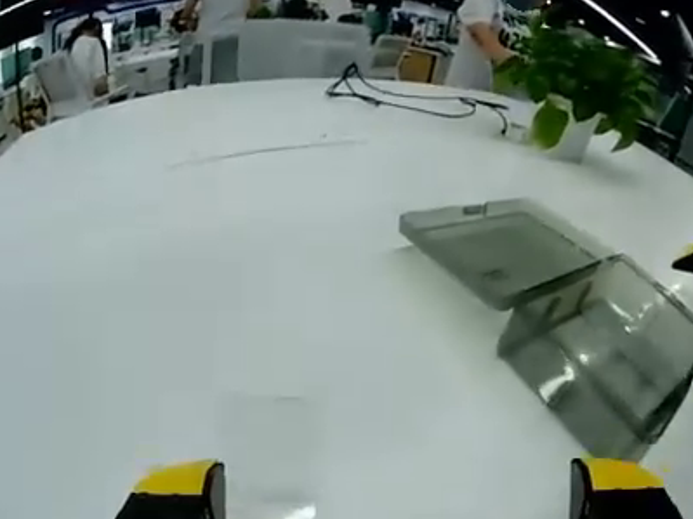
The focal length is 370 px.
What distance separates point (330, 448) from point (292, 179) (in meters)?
0.296

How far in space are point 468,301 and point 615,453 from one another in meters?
0.148

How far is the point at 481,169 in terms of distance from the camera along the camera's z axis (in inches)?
19.14

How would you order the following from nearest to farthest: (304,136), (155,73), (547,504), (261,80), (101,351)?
(547,504)
(101,351)
(304,136)
(261,80)
(155,73)

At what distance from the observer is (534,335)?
22.3cm

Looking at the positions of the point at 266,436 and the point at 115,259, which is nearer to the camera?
the point at 266,436

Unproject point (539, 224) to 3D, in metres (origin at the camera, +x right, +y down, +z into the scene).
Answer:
(0.183, -0.038, 0.316)

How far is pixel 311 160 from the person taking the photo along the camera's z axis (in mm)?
438

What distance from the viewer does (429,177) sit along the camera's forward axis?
1.414 feet

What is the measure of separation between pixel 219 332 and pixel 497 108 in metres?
1.047

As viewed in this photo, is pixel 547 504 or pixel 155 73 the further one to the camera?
pixel 155 73

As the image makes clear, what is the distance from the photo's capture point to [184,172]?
397mm

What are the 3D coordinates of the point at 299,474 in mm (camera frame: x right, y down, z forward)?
(-24, 96, 144)

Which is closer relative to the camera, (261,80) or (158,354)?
(158,354)

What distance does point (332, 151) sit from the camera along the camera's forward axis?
0.470m

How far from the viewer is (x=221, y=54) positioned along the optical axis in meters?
1.443

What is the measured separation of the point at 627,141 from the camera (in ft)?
1.779

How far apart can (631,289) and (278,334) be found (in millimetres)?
281

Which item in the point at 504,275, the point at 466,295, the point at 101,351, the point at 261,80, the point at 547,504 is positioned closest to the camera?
the point at 547,504

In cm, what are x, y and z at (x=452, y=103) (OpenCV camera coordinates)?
(27.0, -43.0, 89.8)

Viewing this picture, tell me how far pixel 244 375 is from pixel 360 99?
0.724 metres

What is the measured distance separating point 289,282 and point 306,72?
100.8cm

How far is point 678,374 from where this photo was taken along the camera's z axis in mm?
195
